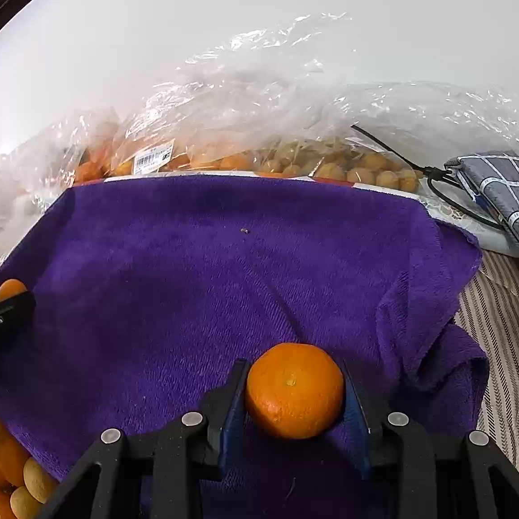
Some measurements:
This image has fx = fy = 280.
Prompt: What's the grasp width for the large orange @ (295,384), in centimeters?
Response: 4 centimeters

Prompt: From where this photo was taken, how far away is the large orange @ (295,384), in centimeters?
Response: 9 centimeters

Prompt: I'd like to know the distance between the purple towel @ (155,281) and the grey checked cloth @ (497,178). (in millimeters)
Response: 278 millimeters

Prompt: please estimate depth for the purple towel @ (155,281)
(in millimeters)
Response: 164 millimeters

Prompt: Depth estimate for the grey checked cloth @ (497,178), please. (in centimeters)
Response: 17 centimeters

